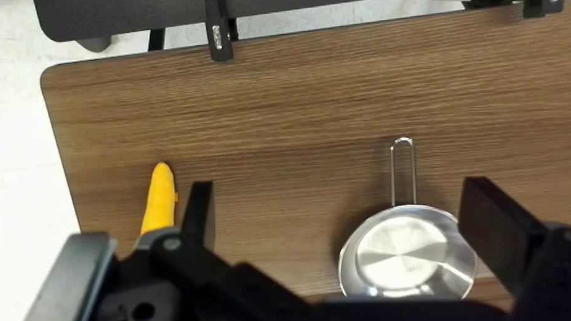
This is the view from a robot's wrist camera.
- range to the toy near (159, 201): 16 inches
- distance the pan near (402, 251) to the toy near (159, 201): 10 inches
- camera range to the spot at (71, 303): 4 inches
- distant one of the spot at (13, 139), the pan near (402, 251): The spot at (13, 139)
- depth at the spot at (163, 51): 16 inches
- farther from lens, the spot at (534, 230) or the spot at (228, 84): The spot at (228, 84)
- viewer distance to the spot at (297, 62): 16 inches
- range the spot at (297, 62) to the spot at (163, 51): 5 inches
